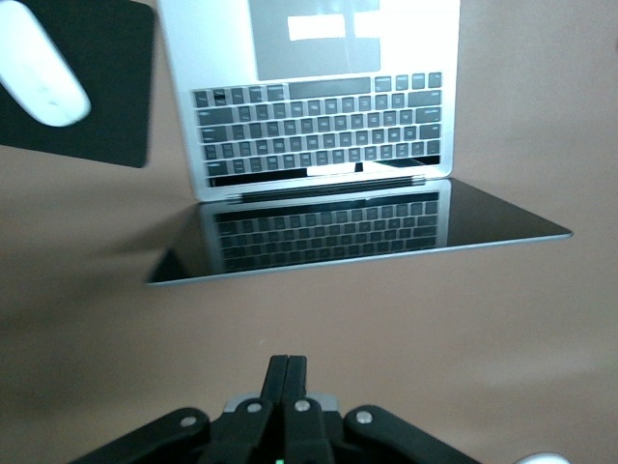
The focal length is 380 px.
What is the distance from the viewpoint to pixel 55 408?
0.503m

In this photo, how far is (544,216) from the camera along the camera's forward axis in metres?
0.492

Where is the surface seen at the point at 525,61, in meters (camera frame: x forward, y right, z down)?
(0.421, 0.243, -0.198)

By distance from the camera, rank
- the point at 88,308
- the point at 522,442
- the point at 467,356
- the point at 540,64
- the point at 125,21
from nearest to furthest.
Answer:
1. the point at 125,21
2. the point at 540,64
3. the point at 88,308
4. the point at 467,356
5. the point at 522,442

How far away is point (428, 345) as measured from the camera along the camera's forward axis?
53.9 cm

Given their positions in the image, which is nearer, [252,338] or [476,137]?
[476,137]

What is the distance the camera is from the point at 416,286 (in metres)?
0.504

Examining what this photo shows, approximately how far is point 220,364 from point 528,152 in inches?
19.05

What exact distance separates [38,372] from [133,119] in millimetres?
355

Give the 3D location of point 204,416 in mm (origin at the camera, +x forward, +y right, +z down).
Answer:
(112, -33, 54)

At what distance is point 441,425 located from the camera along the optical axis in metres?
0.596

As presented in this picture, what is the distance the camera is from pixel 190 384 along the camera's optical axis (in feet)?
1.689

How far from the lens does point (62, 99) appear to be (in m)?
0.364

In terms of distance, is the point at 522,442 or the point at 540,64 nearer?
the point at 540,64

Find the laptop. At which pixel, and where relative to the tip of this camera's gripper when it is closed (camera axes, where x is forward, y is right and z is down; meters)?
(319, 135), offset (0.253, 0.018, -0.174)

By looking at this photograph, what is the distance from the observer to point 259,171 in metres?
0.423

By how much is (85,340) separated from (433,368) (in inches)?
18.93

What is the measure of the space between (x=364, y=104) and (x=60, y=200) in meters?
0.355
